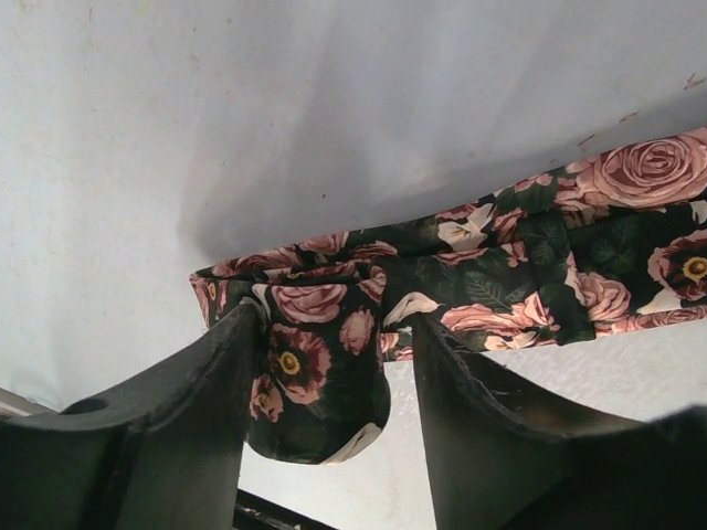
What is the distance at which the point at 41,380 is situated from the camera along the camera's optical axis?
263mm

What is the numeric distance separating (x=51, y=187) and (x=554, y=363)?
205 mm

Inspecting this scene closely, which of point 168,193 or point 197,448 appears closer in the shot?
point 197,448

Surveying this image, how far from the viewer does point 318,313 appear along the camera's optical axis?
13.9 centimetres

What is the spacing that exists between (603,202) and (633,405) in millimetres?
96

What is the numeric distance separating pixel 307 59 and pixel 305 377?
0.093 m

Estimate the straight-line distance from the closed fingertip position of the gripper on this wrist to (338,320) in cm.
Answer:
0.9

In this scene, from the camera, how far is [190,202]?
0.563 ft

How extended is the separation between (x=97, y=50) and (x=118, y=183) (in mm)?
47

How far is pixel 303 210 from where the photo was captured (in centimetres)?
16.4

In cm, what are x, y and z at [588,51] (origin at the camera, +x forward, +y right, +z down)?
(12.1, 5.9, -5.4)

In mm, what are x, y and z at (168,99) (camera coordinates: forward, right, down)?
(150, -59, -53)

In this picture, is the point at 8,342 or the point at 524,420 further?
the point at 8,342

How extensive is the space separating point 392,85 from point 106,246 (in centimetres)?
13.4

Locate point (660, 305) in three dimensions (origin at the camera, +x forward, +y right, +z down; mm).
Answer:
(142, 91, 12)

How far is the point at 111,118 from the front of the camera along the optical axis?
158 mm

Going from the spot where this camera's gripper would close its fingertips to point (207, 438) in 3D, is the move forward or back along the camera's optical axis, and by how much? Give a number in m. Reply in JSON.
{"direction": "back", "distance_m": 0.057}

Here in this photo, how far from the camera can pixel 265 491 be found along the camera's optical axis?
28.4 cm

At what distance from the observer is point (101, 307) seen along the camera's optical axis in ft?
0.708

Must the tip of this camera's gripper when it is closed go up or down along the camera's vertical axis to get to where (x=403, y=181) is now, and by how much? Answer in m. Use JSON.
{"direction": "up", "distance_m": 0.044}

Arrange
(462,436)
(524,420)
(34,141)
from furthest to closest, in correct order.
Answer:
(34,141) > (462,436) > (524,420)

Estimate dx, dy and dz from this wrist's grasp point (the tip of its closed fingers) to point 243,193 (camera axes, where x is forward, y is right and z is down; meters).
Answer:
(0.016, -0.032, -0.043)

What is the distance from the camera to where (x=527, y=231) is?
139 mm

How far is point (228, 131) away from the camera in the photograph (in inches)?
6.00

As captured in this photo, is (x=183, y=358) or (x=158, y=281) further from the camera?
(x=158, y=281)

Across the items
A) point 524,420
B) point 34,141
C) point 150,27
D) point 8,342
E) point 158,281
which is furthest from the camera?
point 8,342

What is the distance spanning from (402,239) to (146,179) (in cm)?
9.5
